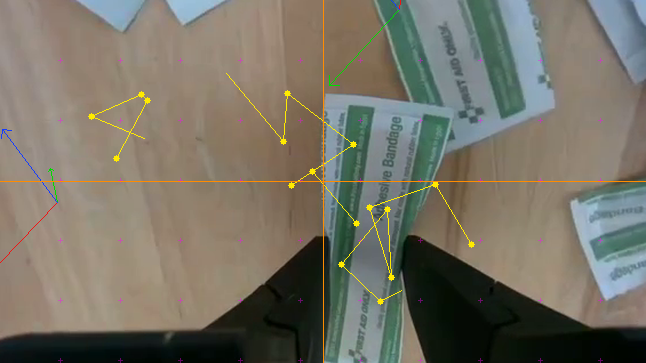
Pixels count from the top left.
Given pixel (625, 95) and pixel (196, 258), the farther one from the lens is pixel (196, 258).
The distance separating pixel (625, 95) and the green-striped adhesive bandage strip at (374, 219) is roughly seven centimetres.
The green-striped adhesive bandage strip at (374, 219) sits eleven centimetres from the camera.
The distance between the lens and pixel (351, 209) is eleven centimetres.
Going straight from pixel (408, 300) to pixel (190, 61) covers nine centimetres.
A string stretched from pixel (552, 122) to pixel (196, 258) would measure eleven centimetres.
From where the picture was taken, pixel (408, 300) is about ten centimetres away.
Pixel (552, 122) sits ten centimetres from the camera.
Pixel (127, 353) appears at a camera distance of four centimetres.
